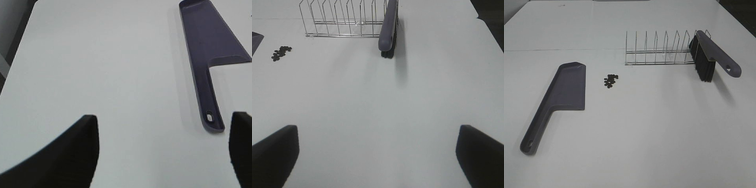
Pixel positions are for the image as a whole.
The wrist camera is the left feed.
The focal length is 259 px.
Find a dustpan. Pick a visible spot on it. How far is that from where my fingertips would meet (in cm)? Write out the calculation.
Where the fingertips would meet: at (162, 131), depth ~ 12.1 cm
Dustpan: at (213, 41), depth ~ 51.4 cm
Ahead = object depth - fingertip depth = 51.4 - 12.1 = 39.3 cm
Right of the fingertips ~ 10.0 cm
Down from the fingertips ~ -7.6 cm
Straight-line distance = sqrt(ahead**2 + right**2 + down**2) = sqrt(39.3**2 + 10.0**2 + (-7.6)**2) = 41.3 cm
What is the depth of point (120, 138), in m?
0.39
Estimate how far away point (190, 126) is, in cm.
39.9
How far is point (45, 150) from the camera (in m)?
0.09
